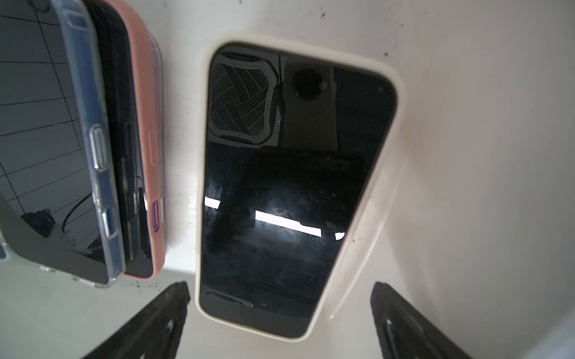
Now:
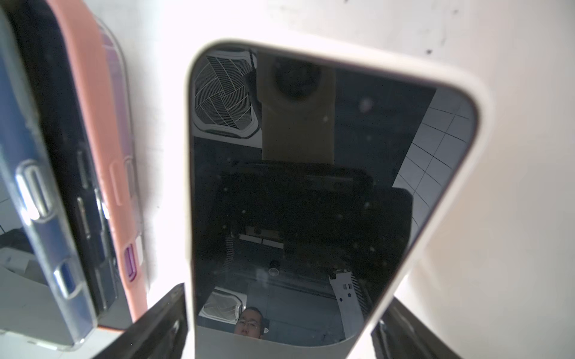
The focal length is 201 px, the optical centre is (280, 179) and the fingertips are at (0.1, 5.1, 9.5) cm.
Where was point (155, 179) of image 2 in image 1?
[177, 152]
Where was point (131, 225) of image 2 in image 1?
[158, 185]
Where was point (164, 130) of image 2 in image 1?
[186, 112]
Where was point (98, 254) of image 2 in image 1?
[131, 209]
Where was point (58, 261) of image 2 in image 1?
[105, 205]
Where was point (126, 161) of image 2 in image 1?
[158, 134]
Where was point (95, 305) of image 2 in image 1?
[125, 252]
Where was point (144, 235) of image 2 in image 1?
[165, 199]
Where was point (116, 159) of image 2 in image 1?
[152, 130]
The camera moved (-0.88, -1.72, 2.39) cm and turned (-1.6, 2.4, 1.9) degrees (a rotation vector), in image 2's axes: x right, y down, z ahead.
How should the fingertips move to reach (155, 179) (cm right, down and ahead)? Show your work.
Same point in image 1: (177, 152)
Lens distortion: small
Corrected for the turn = (177, 152) rotated by (1.6, -2.4, -1.9) degrees = (165, 149)
Disparity in y = 149 - 179 = -30 px
Pixels from centre = 149 - 179 = -30 px
Depth = (focal length * move down - pixels from centre * move ahead) / disparity = (201 * (-1.72) - (-30) * 2.39) / (-30) = (-345.72 - (-71.7)) / (-30) = -274.02 / (-30) = 9.1 cm
Right of the camera = (x - centre x) * depth / focal length = (155 - 280) * 9.1 / 201 = -5.7 cm
Down from the camera = (y - centre y) * depth / focal length = (179 - 179) * 9.1 / 201 = 0.0 cm
From the fingertips = (right, down, depth) - fingertips = (-5.7, 0.0, 9.1) - (0.1, 5.1, 9.5) = (-5.8, -5.1, -0.4) cm
Would the fingertips close on that exact spot? no
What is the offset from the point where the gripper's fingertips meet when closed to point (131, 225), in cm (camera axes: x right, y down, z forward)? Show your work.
Same point in image 1: (158, 185)
Lens distortion: small
Corrected for the turn = (158, 185) rotated by (1.6, -2.4, -1.9) degrees = (146, 184)
Disparity in y = 184 - 225 = -41 px
Pixels from centre = 184 - 179 = 5 px
Depth = (focal length * move down - pixels from centre * move ahead) / disparity = (201 * (-1.72) - 5 * 2.39) / (-41) = (-345.72 - 11.95) / (-41) = -357.67 / (-41) = 8.7 cm
Right of the camera ≈ -6.5 cm
Down from the camera ≈ 1.8 cm
From the fingertips = (right, down, depth) - fingertips = (-6.5, 1.8, 8.7) - (0.1, 5.1, 9.5) = (-6.6, -3.3, -0.8) cm
Would the fingertips close on that exact spot? no
